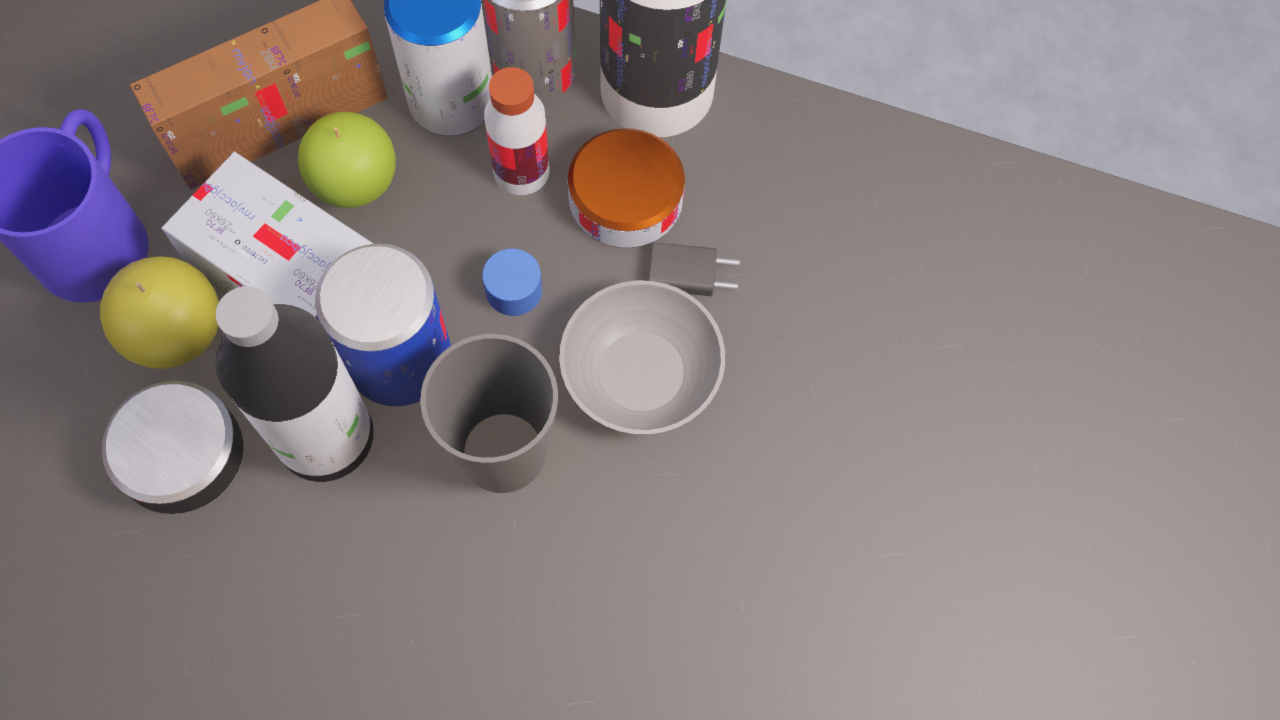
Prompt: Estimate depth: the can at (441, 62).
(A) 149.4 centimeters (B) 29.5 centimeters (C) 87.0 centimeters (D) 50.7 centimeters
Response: (C) 87.0 centimeters

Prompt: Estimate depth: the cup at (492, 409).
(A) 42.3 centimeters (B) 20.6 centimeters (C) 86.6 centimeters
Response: (C) 86.6 centimeters

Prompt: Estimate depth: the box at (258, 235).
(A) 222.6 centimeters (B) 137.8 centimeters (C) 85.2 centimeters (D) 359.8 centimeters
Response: (C) 85.2 centimeters

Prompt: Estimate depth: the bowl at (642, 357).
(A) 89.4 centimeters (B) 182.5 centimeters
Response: (A) 89.4 centimeters

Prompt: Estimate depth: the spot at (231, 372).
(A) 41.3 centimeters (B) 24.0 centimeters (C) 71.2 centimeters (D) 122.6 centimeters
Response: (C) 71.2 centimeters

